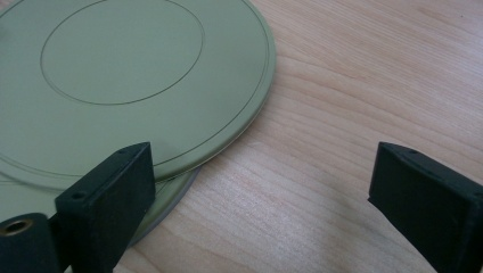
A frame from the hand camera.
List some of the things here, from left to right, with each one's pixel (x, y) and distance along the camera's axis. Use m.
green round plate: [16, 198]; 0.099 m
green round plate: [82, 82]; 0.121 m

